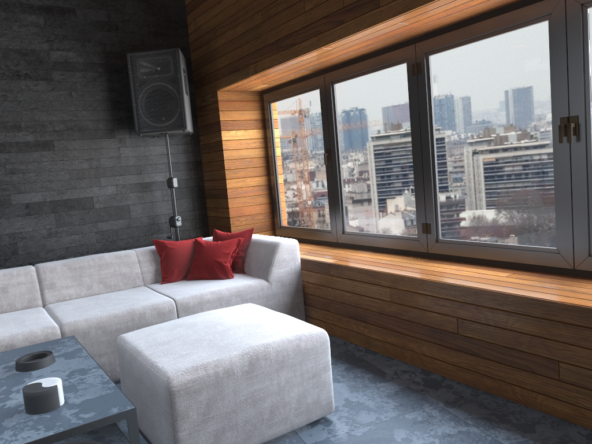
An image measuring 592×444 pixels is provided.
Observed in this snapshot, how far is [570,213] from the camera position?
101 inches

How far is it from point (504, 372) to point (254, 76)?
282cm

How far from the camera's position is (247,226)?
15.9 ft

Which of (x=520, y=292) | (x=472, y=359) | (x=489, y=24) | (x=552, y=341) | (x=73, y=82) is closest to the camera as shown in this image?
(x=552, y=341)

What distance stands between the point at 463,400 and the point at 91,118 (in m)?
3.75

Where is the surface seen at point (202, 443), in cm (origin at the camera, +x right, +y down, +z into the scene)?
(-37, 89, 206)

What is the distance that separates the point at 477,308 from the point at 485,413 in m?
0.49

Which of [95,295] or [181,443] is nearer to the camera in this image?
[181,443]

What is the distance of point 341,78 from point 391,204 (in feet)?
3.43

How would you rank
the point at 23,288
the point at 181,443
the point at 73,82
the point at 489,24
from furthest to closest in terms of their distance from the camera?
1. the point at 73,82
2. the point at 23,288
3. the point at 489,24
4. the point at 181,443

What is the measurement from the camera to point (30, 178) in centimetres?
426

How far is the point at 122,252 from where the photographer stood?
3.84 meters

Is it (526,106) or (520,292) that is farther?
(526,106)

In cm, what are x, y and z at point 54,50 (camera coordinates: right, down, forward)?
(-204, -144, 433)

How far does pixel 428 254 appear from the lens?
3.39 metres

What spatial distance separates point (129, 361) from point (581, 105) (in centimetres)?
246

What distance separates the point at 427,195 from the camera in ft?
10.9

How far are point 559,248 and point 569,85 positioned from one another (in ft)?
2.65

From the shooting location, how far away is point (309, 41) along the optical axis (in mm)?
3412

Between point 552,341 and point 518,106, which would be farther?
point 518,106

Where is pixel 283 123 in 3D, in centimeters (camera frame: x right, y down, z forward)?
(-11, -88, 465)

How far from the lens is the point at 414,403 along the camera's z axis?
2518 millimetres

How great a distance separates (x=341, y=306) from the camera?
3491 millimetres
